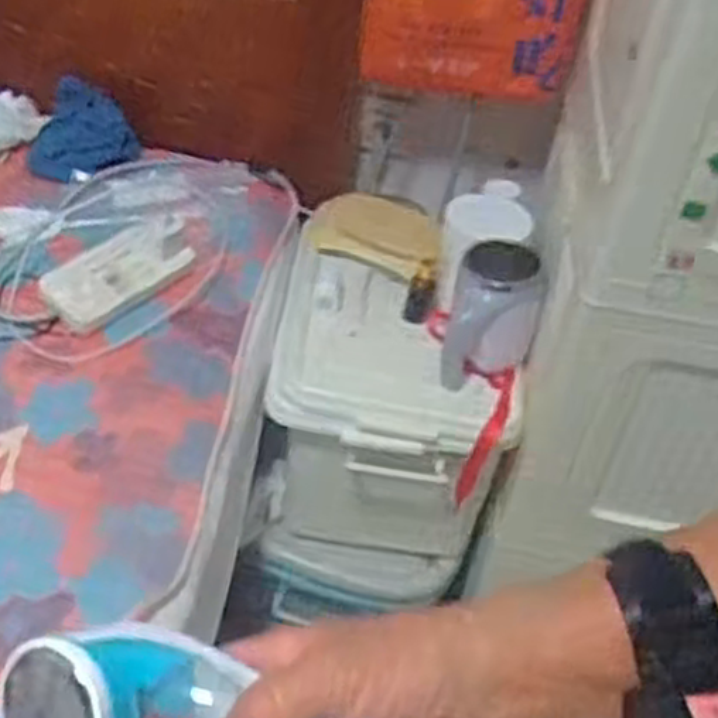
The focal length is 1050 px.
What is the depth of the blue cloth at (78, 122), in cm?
143.8
